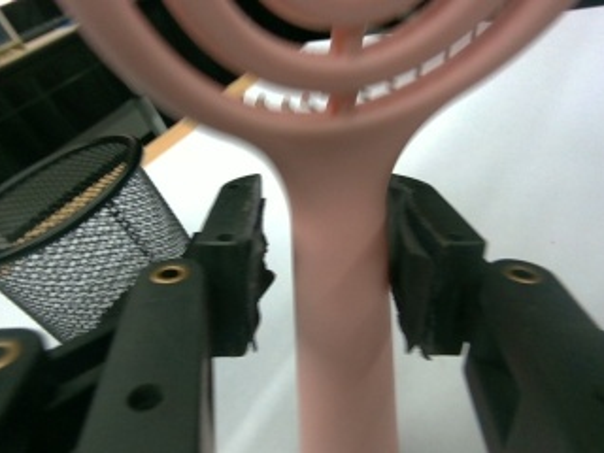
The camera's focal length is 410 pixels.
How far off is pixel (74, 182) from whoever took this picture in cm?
20.5 centimetres
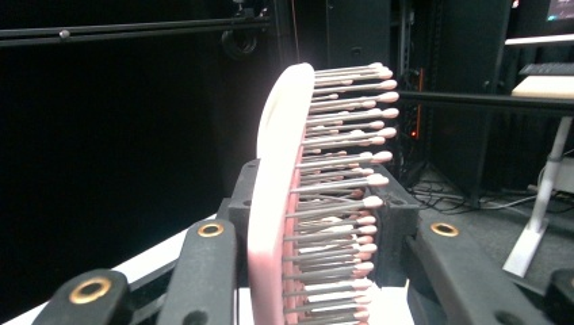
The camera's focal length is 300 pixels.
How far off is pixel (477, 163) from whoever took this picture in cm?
141.9 centimetres
